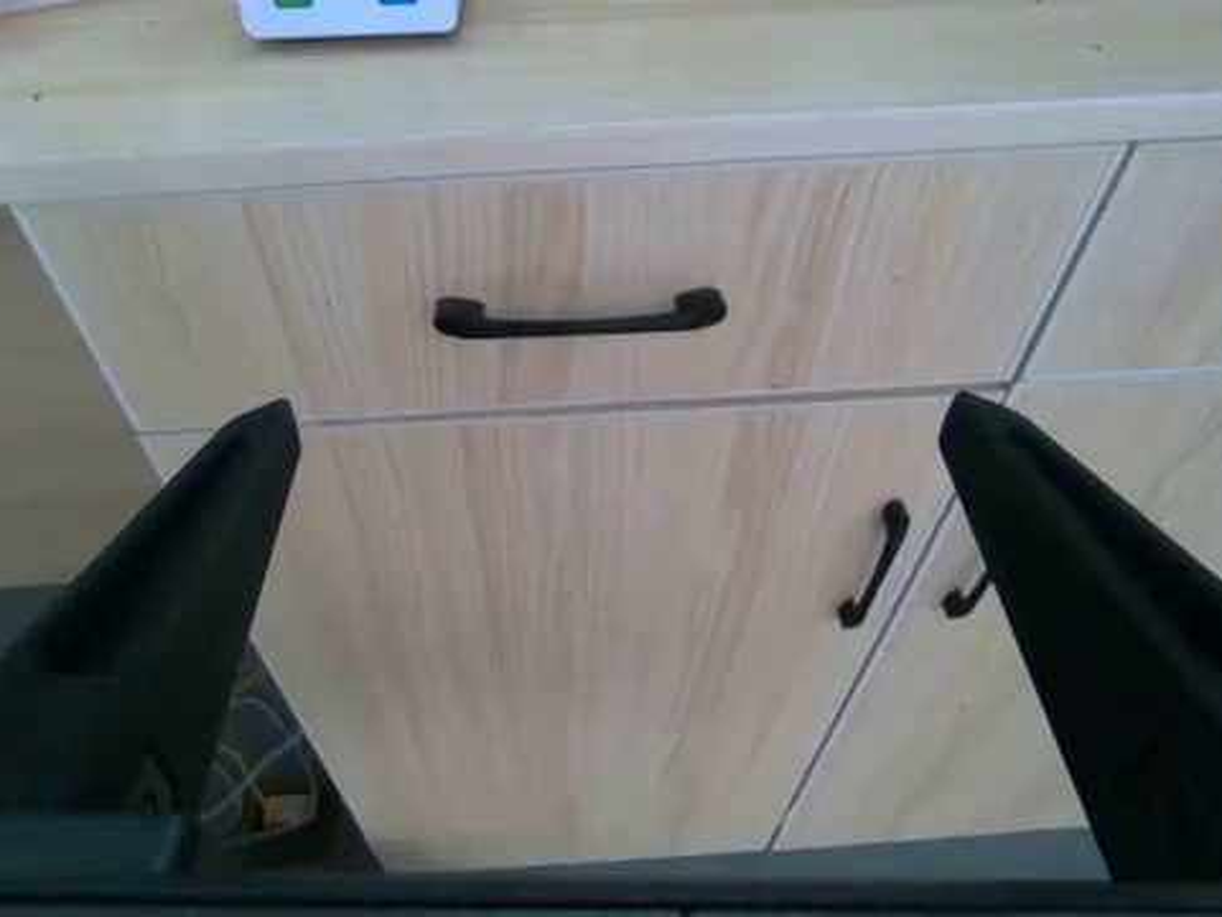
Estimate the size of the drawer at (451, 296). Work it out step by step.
True span ≈ 45.0 cm
Endpoints: (79, 319), (1062, 259)
Span in the image = √((1062 - 79)² + (319 - 259)²) = 985 px
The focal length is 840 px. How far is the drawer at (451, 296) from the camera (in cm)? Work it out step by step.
Depth = focal length × true span / span in the image = 840 × 45.0 / 985 = 38.4 cm
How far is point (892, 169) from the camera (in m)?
0.340
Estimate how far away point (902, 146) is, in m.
0.332
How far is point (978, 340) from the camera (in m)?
0.432
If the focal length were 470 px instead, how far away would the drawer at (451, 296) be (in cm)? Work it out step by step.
Depth = focal length × true span / span in the image = 470 × 45.0 / 985 = 21.5 cm
